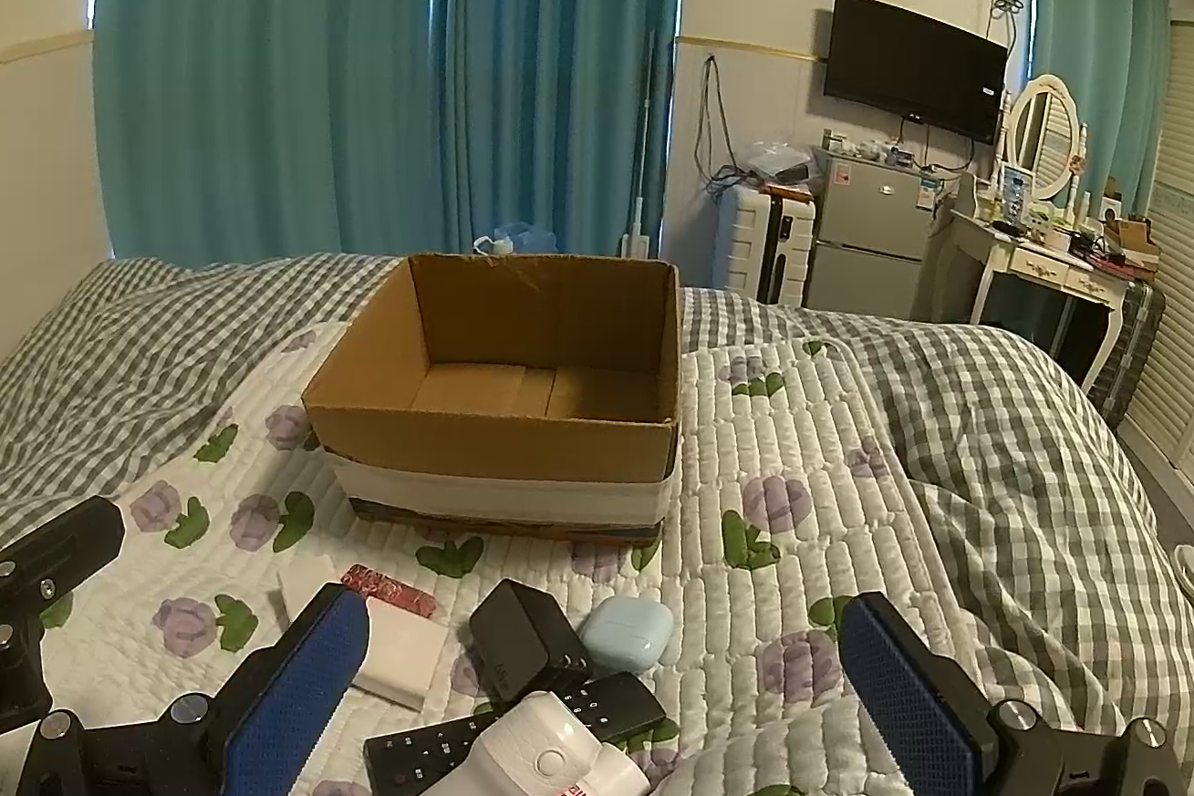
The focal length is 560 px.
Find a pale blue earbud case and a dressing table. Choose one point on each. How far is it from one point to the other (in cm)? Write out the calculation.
Pale blue earbud case: pixel (628, 629), depth ~ 30.1 cm
Dressing table: pixel (1046, 263), depth ~ 144.0 cm
Gap in the image plane ~ 165.3 cm
Depth gap = 144.0 - 30.1 = 113.9 cm
Distance = sqrt(gap in the image plane**2 + depth gap**2) = sqrt(165.3**2 + 113.9**2) = 200.7 cm
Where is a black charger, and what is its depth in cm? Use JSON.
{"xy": [528, 650], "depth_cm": 27.2}
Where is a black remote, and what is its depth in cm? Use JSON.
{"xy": [418, 758], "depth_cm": 21.9}
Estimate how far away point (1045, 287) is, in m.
1.783
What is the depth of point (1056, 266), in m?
1.436
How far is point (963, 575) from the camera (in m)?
0.243
